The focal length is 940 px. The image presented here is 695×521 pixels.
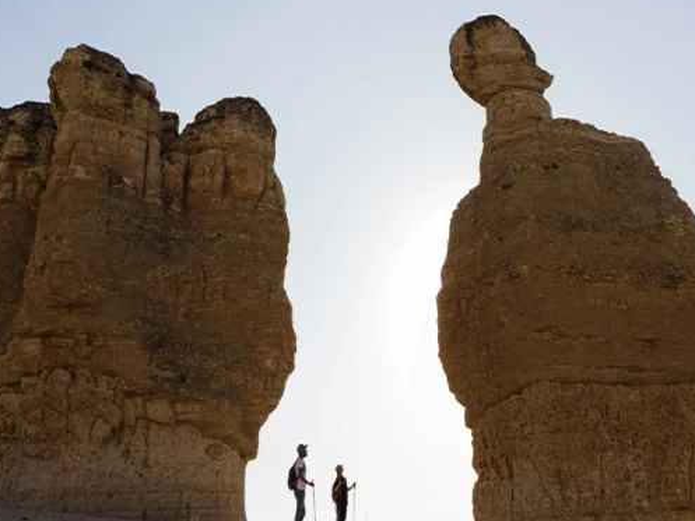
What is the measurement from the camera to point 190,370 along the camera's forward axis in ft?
52.9

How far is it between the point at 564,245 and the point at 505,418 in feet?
8.95

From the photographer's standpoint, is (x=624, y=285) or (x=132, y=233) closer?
(x=624, y=285)

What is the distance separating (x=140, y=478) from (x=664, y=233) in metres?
9.03

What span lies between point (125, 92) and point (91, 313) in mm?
4237

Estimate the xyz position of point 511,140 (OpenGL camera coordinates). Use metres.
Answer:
(2.76, 2.03, -15.81)

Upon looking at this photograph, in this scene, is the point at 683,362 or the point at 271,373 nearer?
the point at 683,362

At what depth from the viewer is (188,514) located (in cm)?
1525

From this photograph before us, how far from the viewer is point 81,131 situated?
662 inches

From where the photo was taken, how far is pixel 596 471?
12688 mm

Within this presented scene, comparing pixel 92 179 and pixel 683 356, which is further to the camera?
pixel 92 179

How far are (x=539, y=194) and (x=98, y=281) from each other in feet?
24.2

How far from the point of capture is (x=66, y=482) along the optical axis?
580 inches

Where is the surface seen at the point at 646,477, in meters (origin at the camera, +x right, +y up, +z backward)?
(4.05, -2.93, -12.61)

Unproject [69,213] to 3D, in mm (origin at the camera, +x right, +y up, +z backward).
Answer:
(-4739, 812, -16305)

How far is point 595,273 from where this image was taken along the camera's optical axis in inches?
544

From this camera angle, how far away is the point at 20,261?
17154 millimetres

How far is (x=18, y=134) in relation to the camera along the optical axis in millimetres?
17873

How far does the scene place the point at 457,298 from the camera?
50.2 ft

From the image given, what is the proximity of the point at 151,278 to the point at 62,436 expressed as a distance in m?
3.11

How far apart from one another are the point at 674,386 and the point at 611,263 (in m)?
2.04
